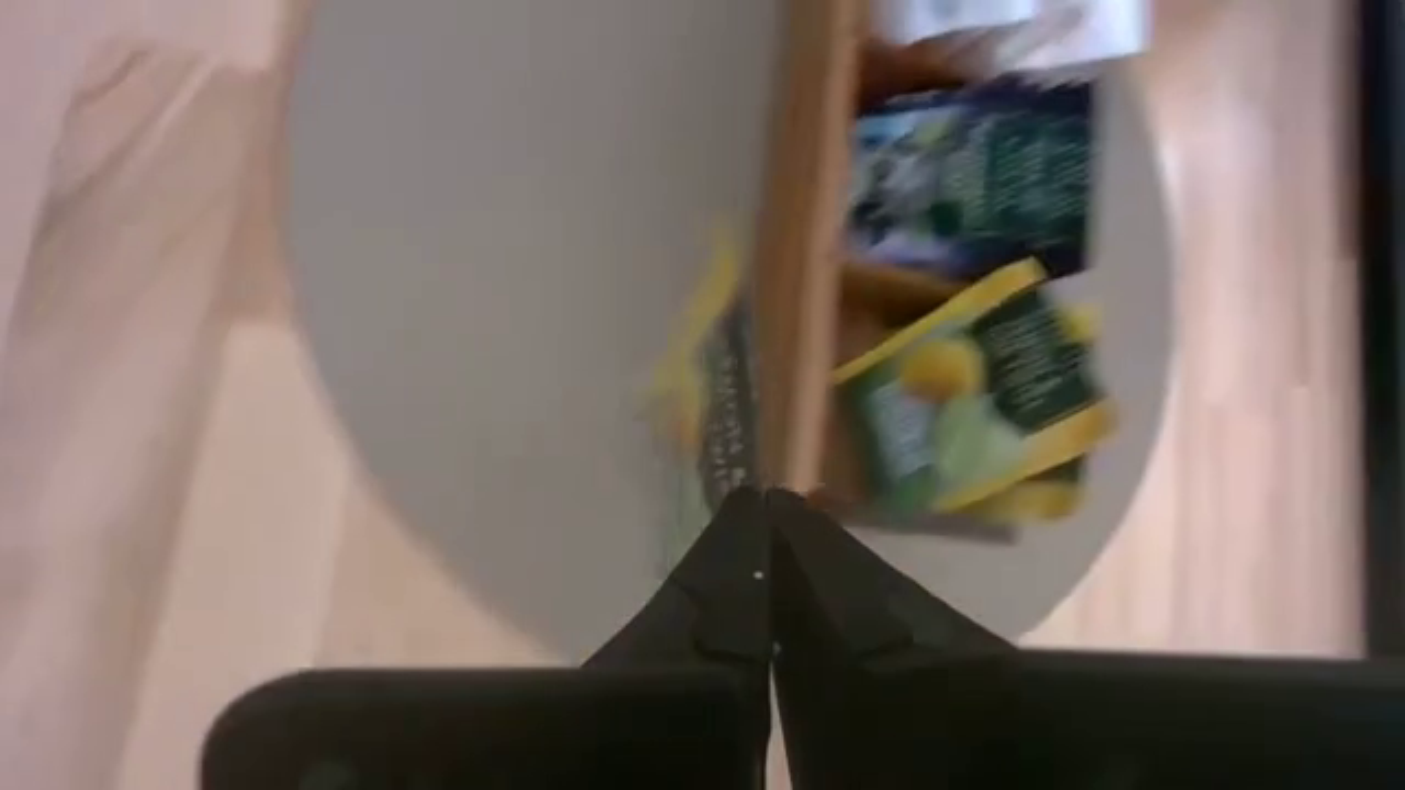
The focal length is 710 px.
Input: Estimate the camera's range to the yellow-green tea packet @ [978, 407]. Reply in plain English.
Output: From the lens, the yellow-green tea packet @ [978, 407] is about 210 millimetres away.
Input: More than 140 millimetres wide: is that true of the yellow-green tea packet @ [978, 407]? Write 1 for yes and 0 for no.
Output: 0
